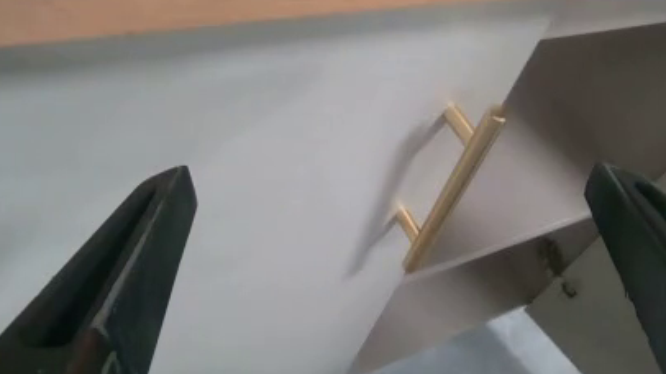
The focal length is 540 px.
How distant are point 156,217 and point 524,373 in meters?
0.958

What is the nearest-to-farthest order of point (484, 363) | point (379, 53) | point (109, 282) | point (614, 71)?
1. point (109, 282)
2. point (379, 53)
3. point (614, 71)
4. point (484, 363)

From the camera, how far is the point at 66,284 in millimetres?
87

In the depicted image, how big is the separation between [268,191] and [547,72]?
57.8cm

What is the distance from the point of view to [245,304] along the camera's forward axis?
13.93 inches

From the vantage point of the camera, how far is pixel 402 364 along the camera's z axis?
0.888 m

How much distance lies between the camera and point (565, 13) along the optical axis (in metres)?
0.270

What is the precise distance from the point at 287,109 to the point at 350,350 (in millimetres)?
395

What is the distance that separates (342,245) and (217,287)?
8.4cm

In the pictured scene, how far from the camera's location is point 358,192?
30.6 cm

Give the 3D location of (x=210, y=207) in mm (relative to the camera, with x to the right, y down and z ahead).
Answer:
(-58, 10, 254)

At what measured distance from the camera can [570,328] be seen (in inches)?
30.62

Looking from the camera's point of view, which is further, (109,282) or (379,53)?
(379,53)

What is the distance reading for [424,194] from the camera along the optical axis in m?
0.348

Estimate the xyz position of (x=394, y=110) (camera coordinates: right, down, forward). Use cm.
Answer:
(3.1, -3.8, 26.3)

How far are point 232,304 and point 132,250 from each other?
259 mm

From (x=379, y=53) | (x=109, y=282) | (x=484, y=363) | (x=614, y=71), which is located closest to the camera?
(x=109, y=282)

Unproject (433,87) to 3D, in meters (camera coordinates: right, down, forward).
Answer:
(0.050, -0.049, 0.262)

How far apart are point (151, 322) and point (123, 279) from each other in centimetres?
1.6

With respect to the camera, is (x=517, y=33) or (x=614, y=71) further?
(x=614, y=71)

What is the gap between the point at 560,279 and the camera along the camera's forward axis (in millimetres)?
762

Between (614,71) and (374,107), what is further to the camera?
(614,71)

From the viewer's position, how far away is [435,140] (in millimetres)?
302
